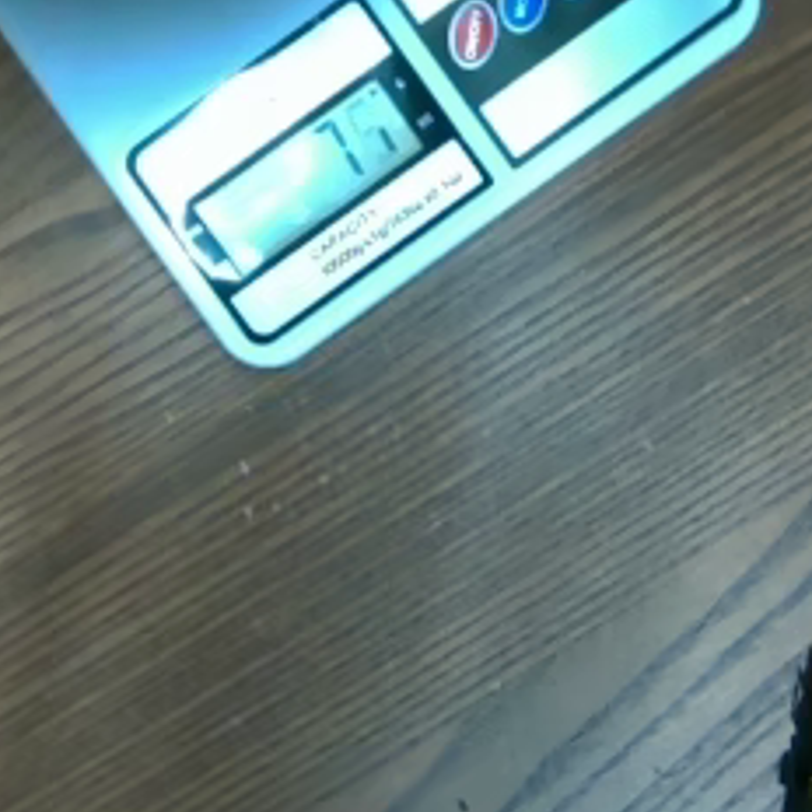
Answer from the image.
Q: Judging by the image, how wide do you think the display located at (358,145) is?
A: The breadth of the display located at (358,145) is about 2.0 cm.
Q: Roughly how long would you say the display located at (358,145) is?
A: Measured end to end, the display located at (358,145) is approximately 5.2 cm.
Q: Looking at this photo, what's the depth of the display located at (358,145)?
A: From where the picture was taken, the display located at (358,145) is about 26.7 cm away.
